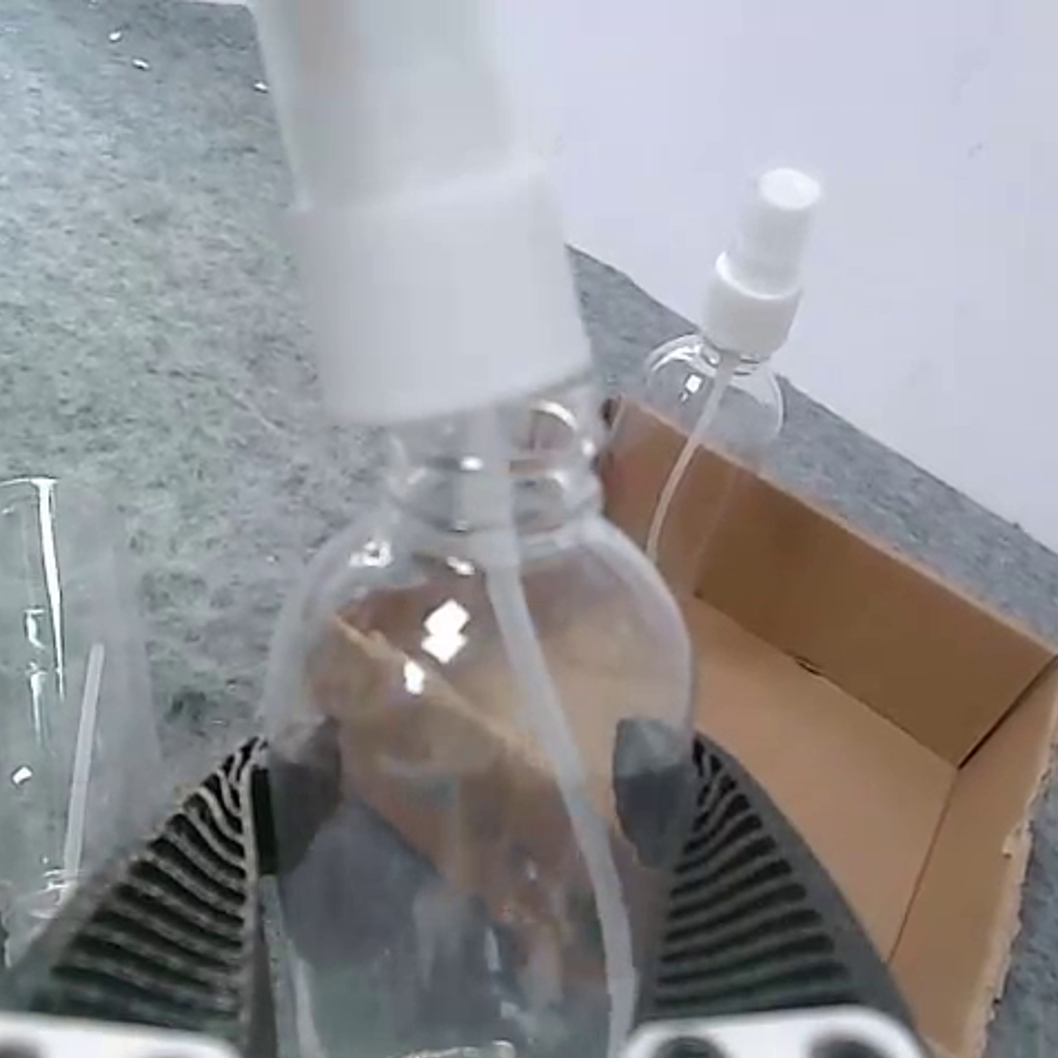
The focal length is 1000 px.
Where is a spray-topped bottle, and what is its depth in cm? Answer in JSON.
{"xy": [480, 677], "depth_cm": 9.5}
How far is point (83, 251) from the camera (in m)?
0.423
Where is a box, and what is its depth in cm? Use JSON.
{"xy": [883, 704], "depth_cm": 33.4}
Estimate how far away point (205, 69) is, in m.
0.635
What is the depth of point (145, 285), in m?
0.415
